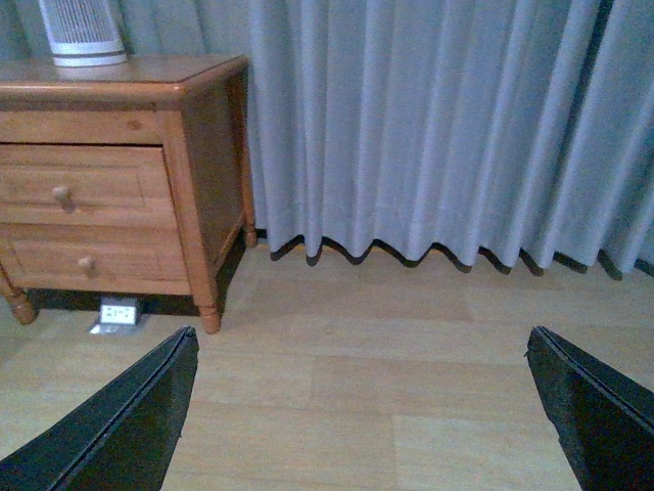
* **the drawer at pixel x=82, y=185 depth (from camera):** 26.6 inches
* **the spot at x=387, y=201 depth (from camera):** 40.5 inches
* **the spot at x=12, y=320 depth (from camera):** 35.7 inches
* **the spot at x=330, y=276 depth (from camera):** 41.3 inches
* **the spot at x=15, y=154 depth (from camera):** 25.6 inches
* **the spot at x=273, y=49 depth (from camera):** 32.4 inches
